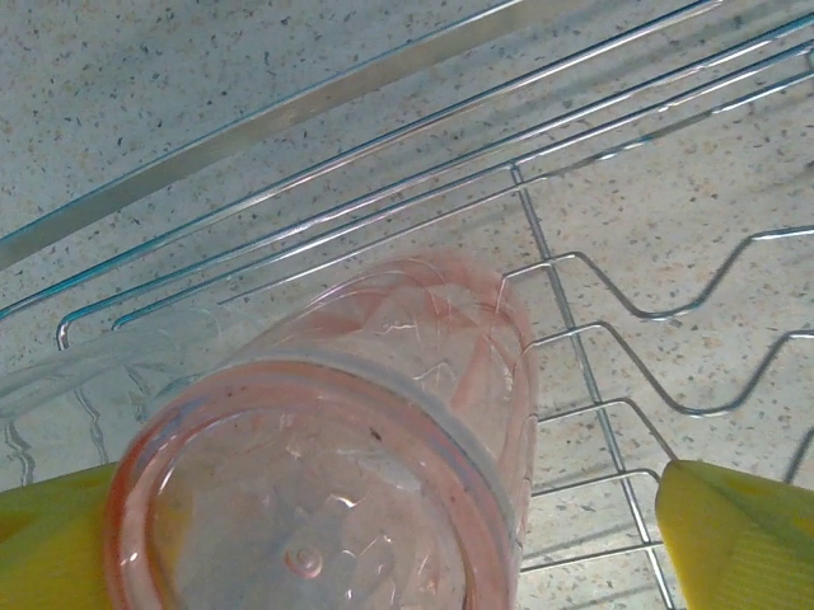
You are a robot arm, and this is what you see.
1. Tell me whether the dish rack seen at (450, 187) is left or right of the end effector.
right
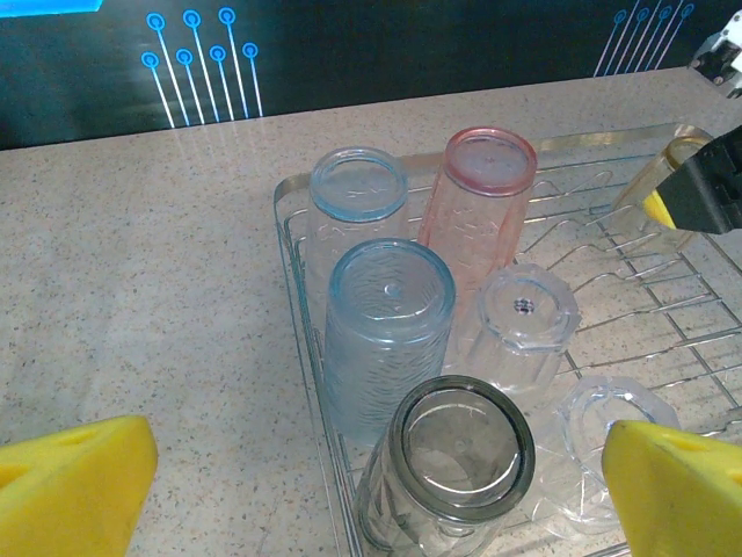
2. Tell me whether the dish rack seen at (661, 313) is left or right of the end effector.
right
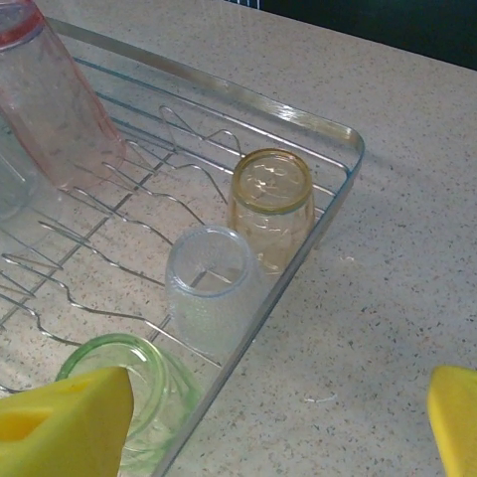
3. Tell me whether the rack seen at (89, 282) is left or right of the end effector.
left
